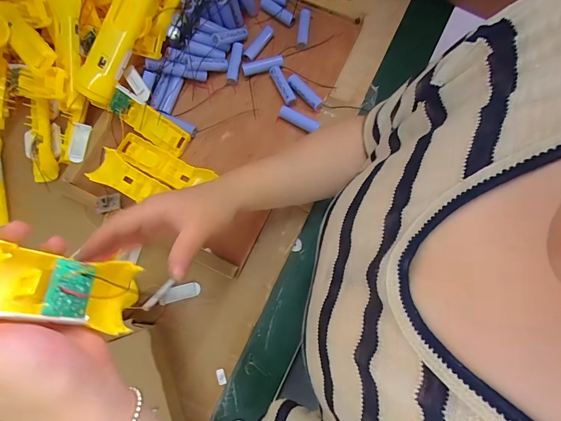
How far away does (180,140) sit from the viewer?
18.69 inches

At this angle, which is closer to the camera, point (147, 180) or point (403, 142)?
point (403, 142)

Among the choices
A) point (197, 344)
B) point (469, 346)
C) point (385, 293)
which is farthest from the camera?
point (197, 344)

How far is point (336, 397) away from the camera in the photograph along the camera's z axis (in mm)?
248

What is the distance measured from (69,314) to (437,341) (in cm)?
23.0

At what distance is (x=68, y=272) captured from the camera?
0.683ft

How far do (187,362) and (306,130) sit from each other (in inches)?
14.91

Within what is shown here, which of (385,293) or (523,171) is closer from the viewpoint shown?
(523,171)

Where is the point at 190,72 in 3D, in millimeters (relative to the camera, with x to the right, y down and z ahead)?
(-137, -211, 479)

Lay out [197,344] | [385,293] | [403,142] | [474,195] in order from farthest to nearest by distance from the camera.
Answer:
1. [197,344]
2. [403,142]
3. [385,293]
4. [474,195]

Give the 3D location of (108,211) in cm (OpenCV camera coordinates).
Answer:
(-24.5, 0.1, 44.6)

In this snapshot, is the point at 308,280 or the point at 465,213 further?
the point at 308,280

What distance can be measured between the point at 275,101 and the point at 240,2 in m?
0.162

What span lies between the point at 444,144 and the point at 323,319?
0.173 m

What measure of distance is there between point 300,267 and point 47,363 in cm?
33.2

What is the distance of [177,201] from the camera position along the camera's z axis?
28.2 centimetres

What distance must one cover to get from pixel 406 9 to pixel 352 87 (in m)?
0.189

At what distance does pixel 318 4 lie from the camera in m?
0.527

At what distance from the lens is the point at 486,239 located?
0.600ft

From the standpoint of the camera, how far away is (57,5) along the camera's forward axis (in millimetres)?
444

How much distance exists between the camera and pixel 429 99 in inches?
10.51

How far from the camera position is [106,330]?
0.732 feet

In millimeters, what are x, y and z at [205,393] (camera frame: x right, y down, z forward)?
(-104, 254, 435)
